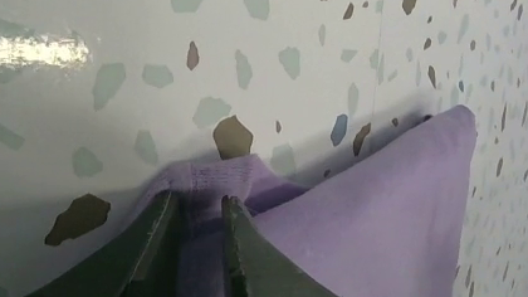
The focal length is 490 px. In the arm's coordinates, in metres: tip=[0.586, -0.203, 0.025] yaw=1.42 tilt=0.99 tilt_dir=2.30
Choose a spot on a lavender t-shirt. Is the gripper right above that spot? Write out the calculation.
Lavender t-shirt: at (381, 218)
Spot straight below the gripper: (175, 194)
Error right in the image ~ 0.109 m
Error up in the image ~ -0.030 m
Image right, in the arm's axes = (cos(yaw), sin(yaw)) = (cos(1.42), sin(1.42)) = (0.150, 0.989)
Image up, in the arm's axes = (-sin(yaw), cos(yaw)) = (-0.989, 0.150)
Move = error right * image right + error up * image up = 0.109 * (0.150, 0.989) + (-0.030) * (-0.989, 0.150) = (0.046, 0.103) m
Goal = tip + move = (0.586, -0.203) + (0.046, 0.103) = (0.632, -0.100) m
Distance to move = sqrt(0.046**2 + 0.103**2) = 0.113 m
Lined up (within 0.02 m)? 0.113 >= 0.02, so no
